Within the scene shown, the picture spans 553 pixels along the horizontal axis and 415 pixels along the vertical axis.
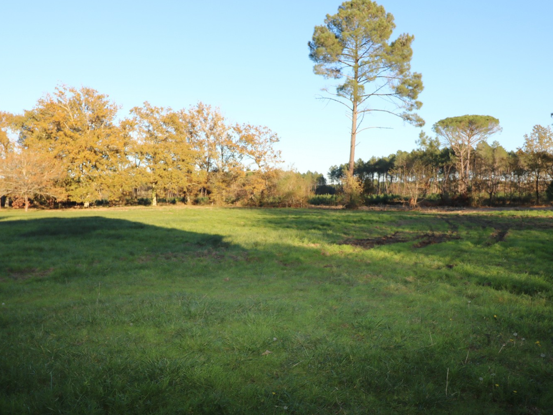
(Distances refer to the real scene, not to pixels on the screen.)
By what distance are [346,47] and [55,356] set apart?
114 ft

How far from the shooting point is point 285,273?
10.5 metres

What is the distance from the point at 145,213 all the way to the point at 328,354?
27.6m

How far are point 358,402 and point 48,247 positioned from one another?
1313 centimetres

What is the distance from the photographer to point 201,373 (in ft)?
13.3

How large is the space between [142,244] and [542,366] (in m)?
13.2

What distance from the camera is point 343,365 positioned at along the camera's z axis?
4502 mm

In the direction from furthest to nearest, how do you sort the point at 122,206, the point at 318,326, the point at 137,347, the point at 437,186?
the point at 122,206, the point at 437,186, the point at 318,326, the point at 137,347

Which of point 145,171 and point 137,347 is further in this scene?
point 145,171

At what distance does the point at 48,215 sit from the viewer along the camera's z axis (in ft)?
87.7

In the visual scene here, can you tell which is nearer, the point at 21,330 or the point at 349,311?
the point at 21,330

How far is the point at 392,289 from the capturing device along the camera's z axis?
27.5 ft

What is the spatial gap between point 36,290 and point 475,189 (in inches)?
1437

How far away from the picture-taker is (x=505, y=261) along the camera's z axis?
1093 centimetres

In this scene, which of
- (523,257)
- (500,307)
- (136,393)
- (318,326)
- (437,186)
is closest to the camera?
(136,393)

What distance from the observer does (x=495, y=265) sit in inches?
418

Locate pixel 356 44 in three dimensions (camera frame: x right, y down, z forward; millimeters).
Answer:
(7011, -14446, 33471)

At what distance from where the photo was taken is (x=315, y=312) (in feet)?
21.7

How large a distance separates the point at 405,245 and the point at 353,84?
23.4m

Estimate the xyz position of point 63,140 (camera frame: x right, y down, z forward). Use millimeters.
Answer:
(-23161, -7243, 39757)

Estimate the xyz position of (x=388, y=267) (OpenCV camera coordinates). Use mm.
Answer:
(3176, 1727, 10638)

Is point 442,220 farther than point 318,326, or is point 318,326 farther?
point 442,220

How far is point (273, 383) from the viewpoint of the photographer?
13.1 ft
